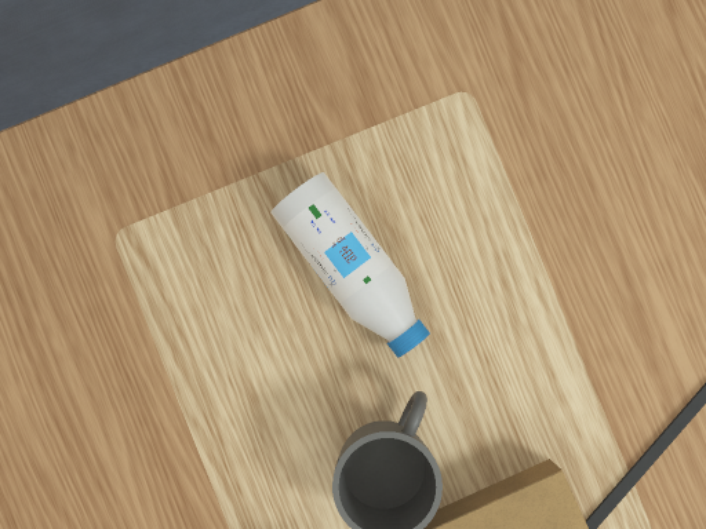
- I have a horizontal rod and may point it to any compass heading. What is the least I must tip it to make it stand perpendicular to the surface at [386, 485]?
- Approximately 90°.
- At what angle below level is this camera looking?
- Approximately 89°.
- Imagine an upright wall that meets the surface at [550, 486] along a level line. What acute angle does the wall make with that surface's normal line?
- Approximately 0°.
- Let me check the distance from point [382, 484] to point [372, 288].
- Approximately 154 mm.
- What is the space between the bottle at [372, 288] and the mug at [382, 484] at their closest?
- Approximately 27 mm.
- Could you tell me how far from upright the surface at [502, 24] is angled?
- Approximately 90°.
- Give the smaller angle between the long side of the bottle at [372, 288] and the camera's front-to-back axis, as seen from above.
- Approximately 36°.
